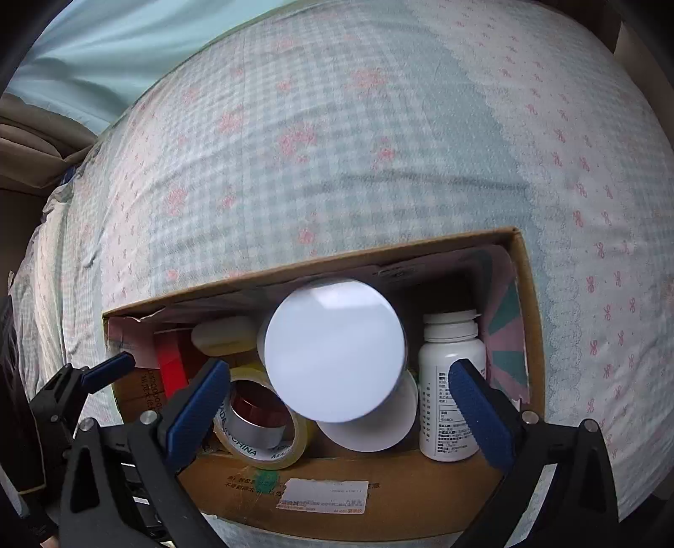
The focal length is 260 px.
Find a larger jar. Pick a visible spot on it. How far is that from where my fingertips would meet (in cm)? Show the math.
Where the fingertips would meet: pixel (339, 360), depth ≈ 12.9 cm
Larger jar: pixel (335, 350), depth ≈ 10.9 cm
Forward = object depth - fingertip depth = 10.9 - 12.9 = -2.0 cm
Right of the fingertips ≈ -0.2 cm
Down from the fingertips ≈ -1.0 cm
Total distance = √(forward² + right² + down²) = √((-2.0)² + (-0.2)² + (-1.0)²) = 2.2 cm
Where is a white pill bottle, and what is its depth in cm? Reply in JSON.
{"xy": [433, 394], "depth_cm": 14.8}
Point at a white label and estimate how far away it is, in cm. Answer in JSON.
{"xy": [322, 495], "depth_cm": 14.3}
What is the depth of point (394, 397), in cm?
14.0
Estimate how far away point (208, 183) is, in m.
0.249
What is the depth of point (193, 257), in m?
0.248
